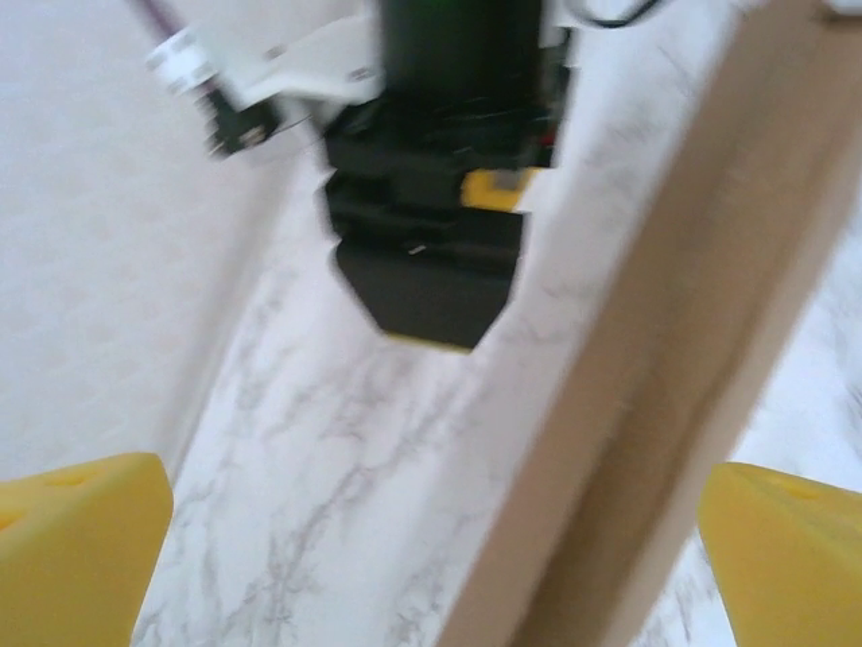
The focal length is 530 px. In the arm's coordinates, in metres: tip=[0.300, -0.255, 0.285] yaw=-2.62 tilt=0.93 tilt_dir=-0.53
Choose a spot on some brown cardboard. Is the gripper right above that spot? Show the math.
Brown cardboard: pixel (678, 349)
Spot straight below the gripper: (613, 473)
Error right in the picture: about 0.026 m
Error up in the picture: about 0.043 m
Picture right, in the arm's axes = (cos(yaw), sin(yaw)) = (cos(-2.62), sin(-2.62)) = (-0.867, -0.498)
Picture up, in the arm's axes = (-sin(yaw), cos(yaw)) = (0.498, -0.867)
Move = error right * picture right + error up * picture up = 0.026 * (-0.867, -0.498) + 0.043 * (0.498, -0.867) = (-0.001, -0.050) m
Goal = tip + move = (0.300, -0.255) + (-0.001, -0.050) = (0.299, -0.305) m
Distance to move = sqrt((-0.001)^2 + (-0.050)^2) = 0.050 m
Lined up (within 0.02 m)? 0.050 >= 0.02, so no
